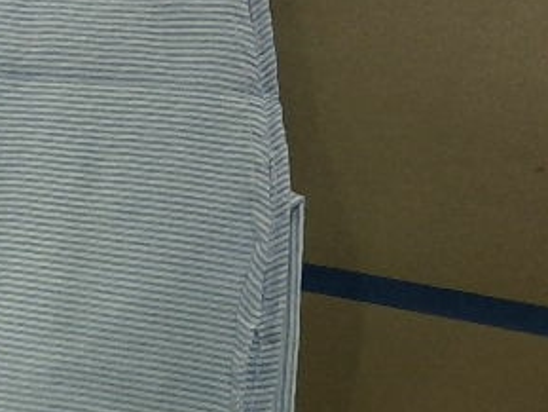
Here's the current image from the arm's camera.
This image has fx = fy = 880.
Q1. Roughly how far is the surface at (406,304) from the surface at (103,352) in the actual scene? Report lengths in metres. Digits only.
A1. 0.107

Q2. Depth estimate for the surface at (31,390), please. Report lengths in metres. Digits only.
A2. 0.295

Q3. What's the z-distance of the surface at (103,352) from the camera? Report lengths in metres. Digits only.
A3. 0.297

Q4. How far away does the surface at (433,240) sit from the point where this was shot? Report lengths in metres. Digits only.
A4. 0.312

Q5. Can you measure the surface at (31,390) to the surface at (537,196)? Report lengths in metres. Digits only.
A5. 0.187

Q6. So how far away from us is the surface at (164,10) in this picture? Report lengths in metres. Digits only.
A6. 0.315

